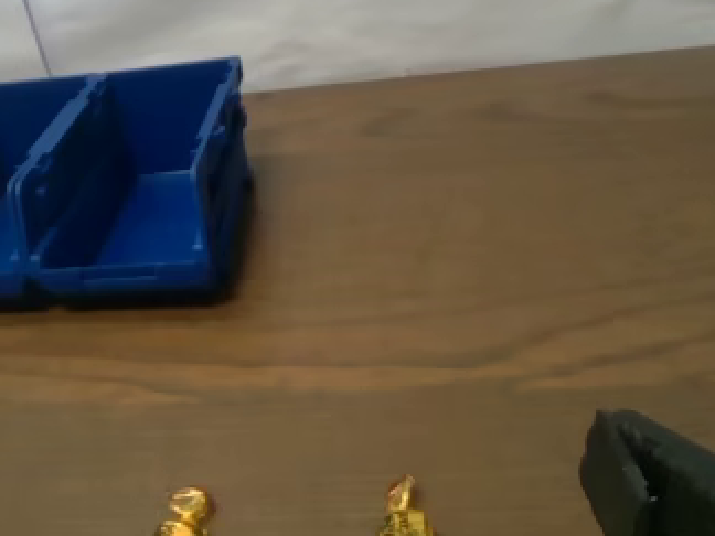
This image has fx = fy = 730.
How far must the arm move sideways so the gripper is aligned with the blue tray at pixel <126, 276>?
7.0 centimetres to the left
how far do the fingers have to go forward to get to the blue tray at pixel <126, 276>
22.8 centimetres
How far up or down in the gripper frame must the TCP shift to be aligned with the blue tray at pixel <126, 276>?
13.9 centimetres down
